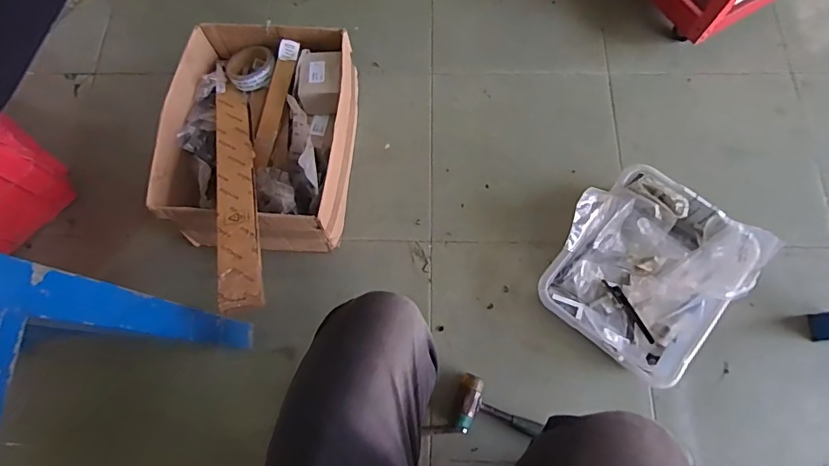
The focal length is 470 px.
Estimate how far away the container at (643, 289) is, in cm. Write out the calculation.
Endpoints: (700, 195), (593, 344)
Physical span: about 34.6 cm
Span in pixels = sqrt((700 - 593)^2 + (344 - 195)^2) = 183 px
Distance = focal length * physical span / span in pixels = 470 * 34.6 / 183 = 88.9 cm
